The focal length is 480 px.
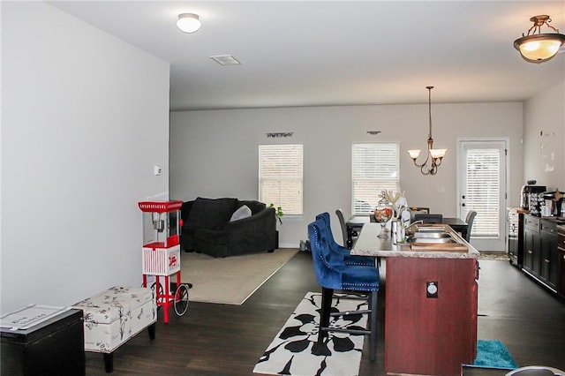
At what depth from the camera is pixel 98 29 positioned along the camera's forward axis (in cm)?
414

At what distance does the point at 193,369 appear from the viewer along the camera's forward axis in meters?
3.44

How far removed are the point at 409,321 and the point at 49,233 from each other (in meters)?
2.71

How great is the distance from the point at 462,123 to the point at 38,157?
7.13 meters

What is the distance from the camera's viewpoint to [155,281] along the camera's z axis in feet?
15.2

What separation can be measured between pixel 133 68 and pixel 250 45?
1.18 m

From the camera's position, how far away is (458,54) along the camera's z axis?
16.4 feet

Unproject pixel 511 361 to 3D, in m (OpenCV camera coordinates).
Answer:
(1.73, 1.31, 3.58)

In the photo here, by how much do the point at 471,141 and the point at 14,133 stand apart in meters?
7.40

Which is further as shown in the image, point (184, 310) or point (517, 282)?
point (517, 282)

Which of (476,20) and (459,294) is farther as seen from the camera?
(476,20)

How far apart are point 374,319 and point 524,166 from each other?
5941 millimetres

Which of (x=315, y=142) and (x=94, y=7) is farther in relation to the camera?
(x=315, y=142)

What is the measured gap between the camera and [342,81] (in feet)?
21.2

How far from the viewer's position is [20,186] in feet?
10.7

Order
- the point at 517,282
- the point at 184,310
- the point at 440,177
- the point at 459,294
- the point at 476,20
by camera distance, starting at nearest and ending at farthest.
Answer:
1. the point at 459,294
2. the point at 476,20
3. the point at 184,310
4. the point at 517,282
5. the point at 440,177

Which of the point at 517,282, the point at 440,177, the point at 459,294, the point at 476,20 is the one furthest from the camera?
the point at 440,177

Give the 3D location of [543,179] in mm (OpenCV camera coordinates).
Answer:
(3962, -127, 7223)

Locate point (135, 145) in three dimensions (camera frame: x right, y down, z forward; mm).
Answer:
(-1473, -429, 4766)

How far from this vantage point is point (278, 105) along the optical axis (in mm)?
8812

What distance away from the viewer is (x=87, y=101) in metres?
4.02

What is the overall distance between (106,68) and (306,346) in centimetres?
300

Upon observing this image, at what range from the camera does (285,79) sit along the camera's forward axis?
6391mm
